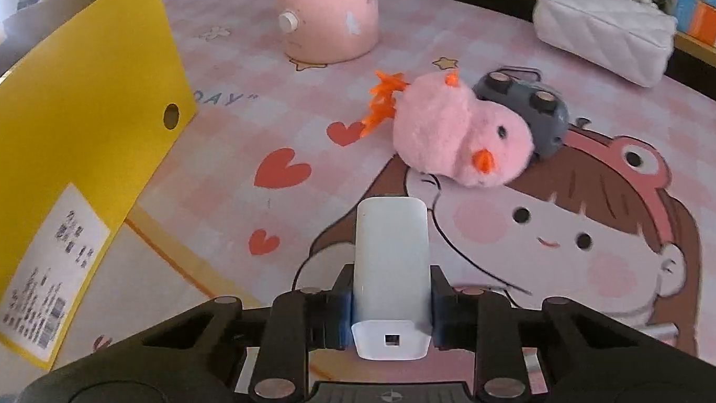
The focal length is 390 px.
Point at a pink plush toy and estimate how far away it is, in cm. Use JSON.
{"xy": [445, 132], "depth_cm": 18.8}
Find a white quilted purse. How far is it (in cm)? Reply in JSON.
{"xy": [605, 23], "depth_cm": 26.2}
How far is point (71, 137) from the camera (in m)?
0.151
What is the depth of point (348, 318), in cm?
10.3
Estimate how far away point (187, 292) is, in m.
0.171
